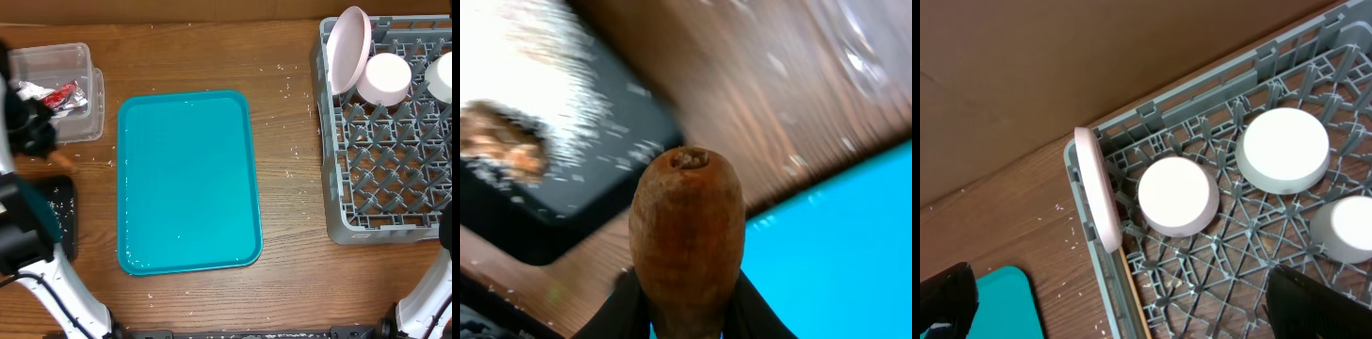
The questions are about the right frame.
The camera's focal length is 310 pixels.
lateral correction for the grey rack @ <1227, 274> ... right: 15.0 cm
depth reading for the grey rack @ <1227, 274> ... 43.3 cm
